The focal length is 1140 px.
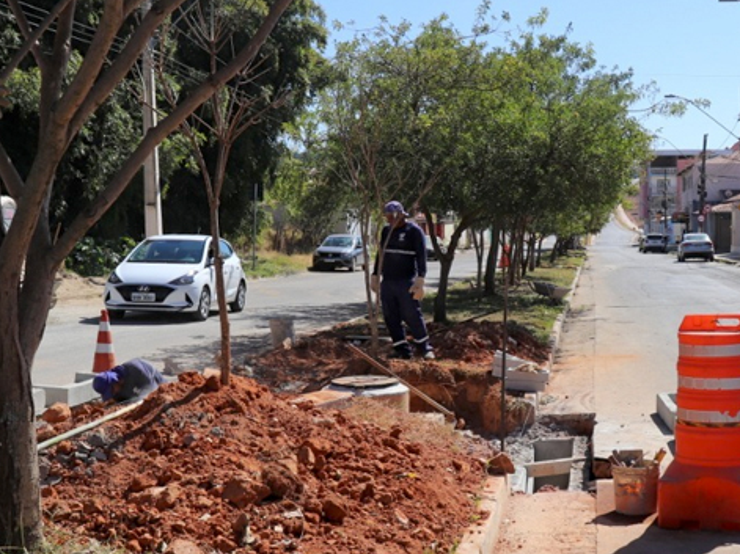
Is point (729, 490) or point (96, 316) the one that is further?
point (96, 316)

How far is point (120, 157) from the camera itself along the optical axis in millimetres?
32356

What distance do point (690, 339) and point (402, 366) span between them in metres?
5.15

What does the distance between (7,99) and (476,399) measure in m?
7.35

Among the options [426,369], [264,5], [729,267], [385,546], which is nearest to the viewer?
[385,546]

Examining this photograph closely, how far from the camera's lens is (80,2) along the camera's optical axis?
2648cm

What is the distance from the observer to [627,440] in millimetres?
9243

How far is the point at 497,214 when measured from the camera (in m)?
18.1

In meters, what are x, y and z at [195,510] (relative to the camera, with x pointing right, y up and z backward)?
(-0.82, -1.10, -5.44)

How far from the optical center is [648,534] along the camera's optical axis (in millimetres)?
6444

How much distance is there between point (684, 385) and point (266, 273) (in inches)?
1297

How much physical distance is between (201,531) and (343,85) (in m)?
9.98

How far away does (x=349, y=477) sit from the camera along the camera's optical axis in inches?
251

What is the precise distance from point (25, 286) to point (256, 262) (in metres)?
36.1

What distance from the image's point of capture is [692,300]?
84.0 ft

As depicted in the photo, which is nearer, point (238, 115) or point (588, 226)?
point (238, 115)

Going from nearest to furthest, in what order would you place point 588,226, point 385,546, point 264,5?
point 385,546 → point 264,5 → point 588,226

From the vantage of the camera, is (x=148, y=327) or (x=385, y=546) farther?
(x=148, y=327)

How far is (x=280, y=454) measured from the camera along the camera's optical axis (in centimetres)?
629

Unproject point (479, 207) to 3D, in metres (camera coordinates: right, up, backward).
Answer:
(1.72, 1.08, -17.79)

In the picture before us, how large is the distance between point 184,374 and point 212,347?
7.64m

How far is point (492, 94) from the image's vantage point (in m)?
15.7

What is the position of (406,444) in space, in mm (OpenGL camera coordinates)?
(233, -1076, -7315)
